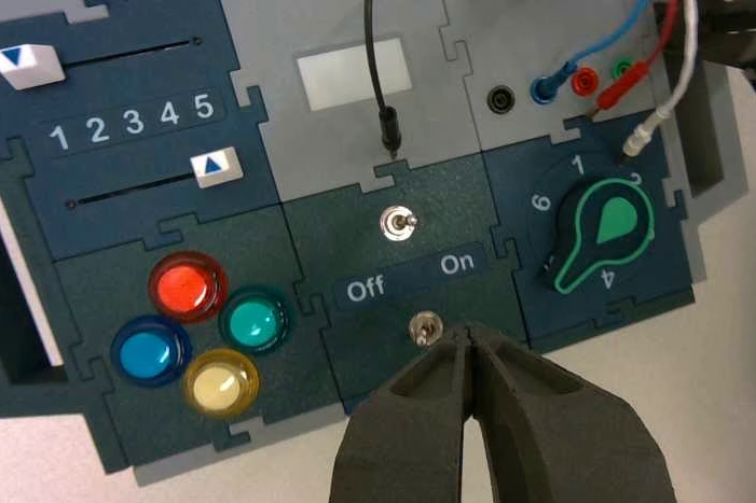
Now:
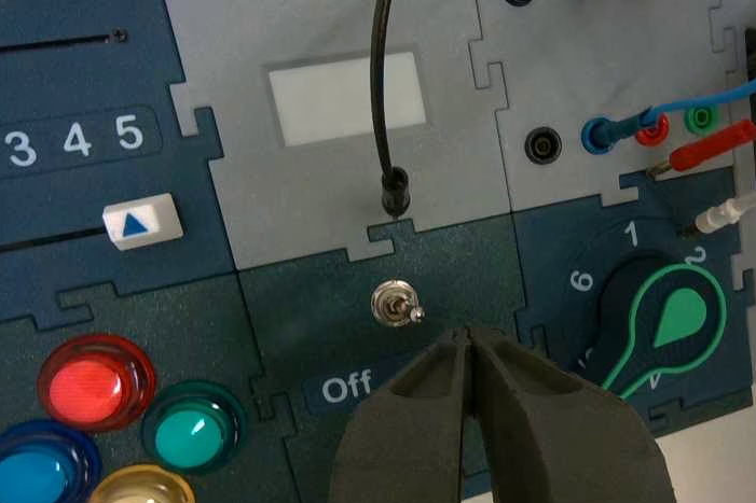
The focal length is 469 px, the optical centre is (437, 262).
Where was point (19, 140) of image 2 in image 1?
[133, 115]
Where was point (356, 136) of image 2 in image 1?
[361, 100]
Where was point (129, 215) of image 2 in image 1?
[209, 158]
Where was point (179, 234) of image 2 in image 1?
[241, 175]
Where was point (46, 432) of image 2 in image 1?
[156, 323]
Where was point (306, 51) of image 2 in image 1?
[322, 42]
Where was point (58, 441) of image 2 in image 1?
[164, 329]
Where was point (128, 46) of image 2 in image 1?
[202, 47]
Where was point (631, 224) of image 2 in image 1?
[577, 157]
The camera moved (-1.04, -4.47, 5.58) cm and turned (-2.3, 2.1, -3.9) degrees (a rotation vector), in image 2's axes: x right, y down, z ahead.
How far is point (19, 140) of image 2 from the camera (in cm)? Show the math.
Match in image 1: (133, 115)
Lens distortion: small
With the camera's turn undone = (133, 115) rotated by (2.3, -2.1, 3.9) degrees = (115, 68)
Shift in x = 115 - 19 = 96 px
Pixels from centre = 115 - 437 = -322 px
Depth = (focal length * move right - pixels from centre * move ahead) / shift = (469 * (-1.04) - (-322) * 5.58) / 96 = (-487.76 - (-1796.76)) / 96 = 1309 / 96 = 13.6 cm
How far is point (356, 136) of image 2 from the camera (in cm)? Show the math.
Match in image 1: (361, 100)
Lens distortion: small
With the camera's turn undone = (361, 100) rotated by (2.3, -2.1, 3.9) degrees = (354, 72)
Shift in y = 72 - 136 = -64 px
Pixels from centre = 72 - 262 = -190 px
Depth = (focal length * move down - pixels from centre * move ahead) / shift = (469 * (-4.47) - (-190) * 5.58) / (-64) = (-2096.43 - (-1060.2)) / (-64) = -1036.23 / (-64) = 16.2 cm
